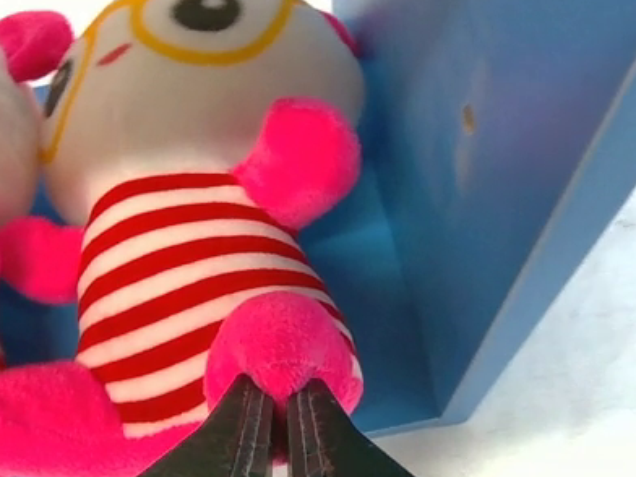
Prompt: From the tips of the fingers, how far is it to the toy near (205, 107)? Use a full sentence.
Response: The straight-line distance between the gripper tips and the toy near (205, 107) is 8.9cm.

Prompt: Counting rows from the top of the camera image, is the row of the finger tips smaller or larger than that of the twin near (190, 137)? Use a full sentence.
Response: The row number is larger for the finger tips.

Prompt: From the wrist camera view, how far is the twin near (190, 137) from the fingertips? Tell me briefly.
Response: Straight-line range from the fingertips to the twin: 8.1cm.

